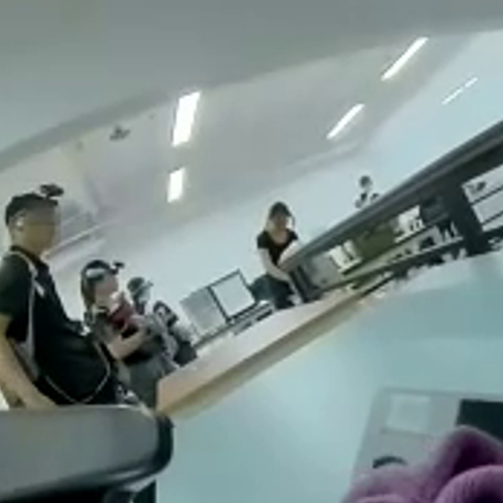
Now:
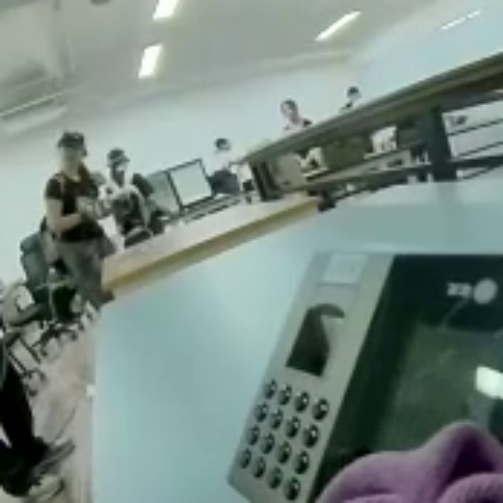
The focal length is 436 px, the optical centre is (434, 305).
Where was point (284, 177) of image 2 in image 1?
[321, 276]
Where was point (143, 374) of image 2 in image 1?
out of view
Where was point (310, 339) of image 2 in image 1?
out of view
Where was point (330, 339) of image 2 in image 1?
out of view
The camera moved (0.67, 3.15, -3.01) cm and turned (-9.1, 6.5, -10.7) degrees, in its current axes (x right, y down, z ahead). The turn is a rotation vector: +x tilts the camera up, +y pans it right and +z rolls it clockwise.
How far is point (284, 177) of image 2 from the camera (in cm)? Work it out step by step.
Match in image 1: (321, 276)
Lens distortion: too large to triangulate
Depth: about 229.2 cm
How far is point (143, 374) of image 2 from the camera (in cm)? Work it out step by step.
Match in image 1: out of view, so can't triangulate
Depth: about 41.0 cm
